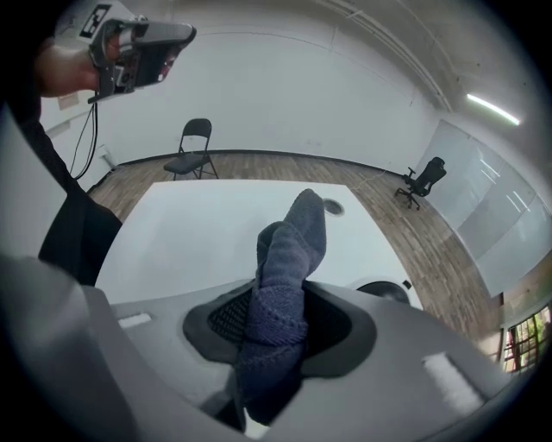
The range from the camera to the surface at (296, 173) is 2.01 metres.
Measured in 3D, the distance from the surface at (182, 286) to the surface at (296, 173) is 2.08 metres.
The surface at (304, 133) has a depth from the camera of 2.17 metres.
